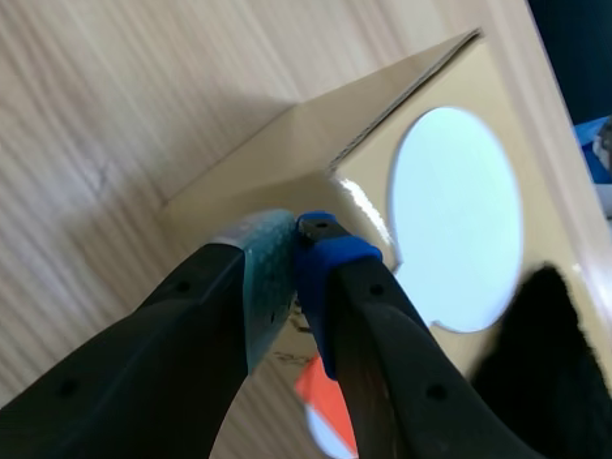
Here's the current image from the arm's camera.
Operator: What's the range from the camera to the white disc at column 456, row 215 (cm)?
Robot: Somewhere near 15.7 centimeters.
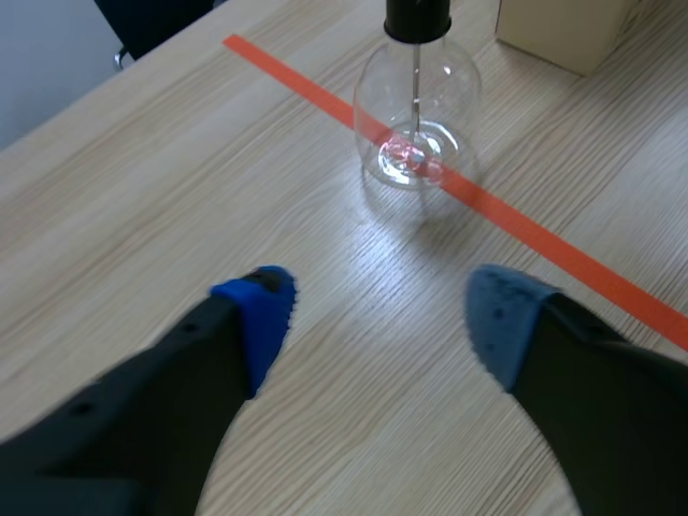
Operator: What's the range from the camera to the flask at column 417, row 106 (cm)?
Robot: Somewhere near 26.9 centimeters.
